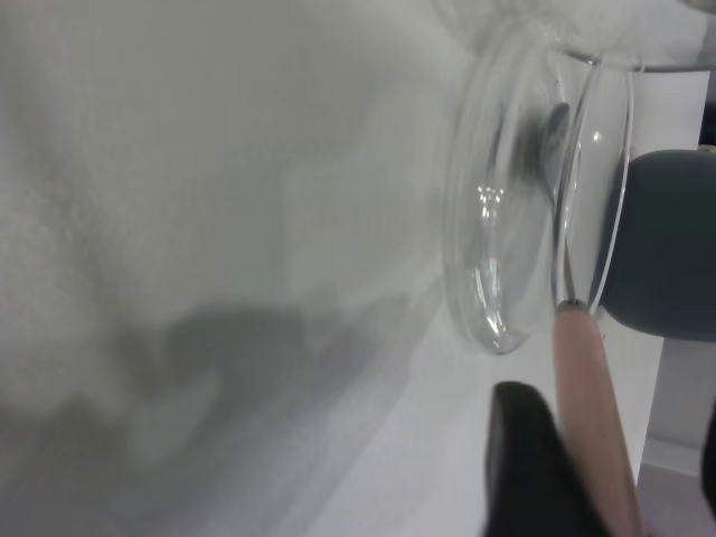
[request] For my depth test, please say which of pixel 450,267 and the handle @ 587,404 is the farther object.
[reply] pixel 450,267
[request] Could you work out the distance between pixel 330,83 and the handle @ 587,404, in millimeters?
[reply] 70 mm
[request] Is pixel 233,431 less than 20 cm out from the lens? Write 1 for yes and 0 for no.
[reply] 1
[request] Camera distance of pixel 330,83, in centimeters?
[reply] 11.8 cm
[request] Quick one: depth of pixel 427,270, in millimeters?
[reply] 162 mm
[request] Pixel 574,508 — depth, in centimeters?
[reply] 8.7 cm
